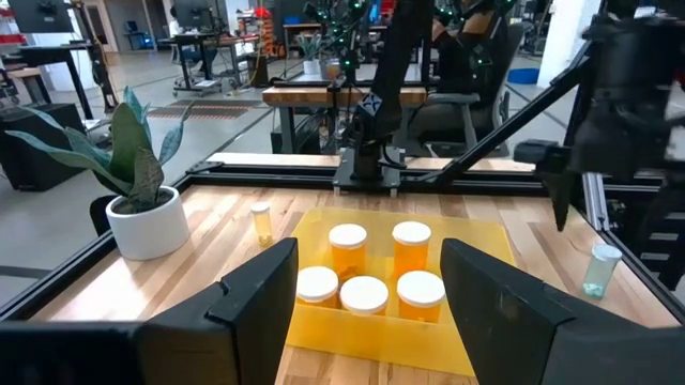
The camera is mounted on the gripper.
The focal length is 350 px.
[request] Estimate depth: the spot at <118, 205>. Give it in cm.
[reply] 49.8 cm
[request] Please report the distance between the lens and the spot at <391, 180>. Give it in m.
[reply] 0.673 m
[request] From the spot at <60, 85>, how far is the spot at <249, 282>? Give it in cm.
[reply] 526.1 cm
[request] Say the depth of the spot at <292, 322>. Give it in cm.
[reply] 34.1 cm
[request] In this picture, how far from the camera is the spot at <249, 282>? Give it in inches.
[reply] 2.9 in
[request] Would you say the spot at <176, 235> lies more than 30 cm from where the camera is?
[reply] yes
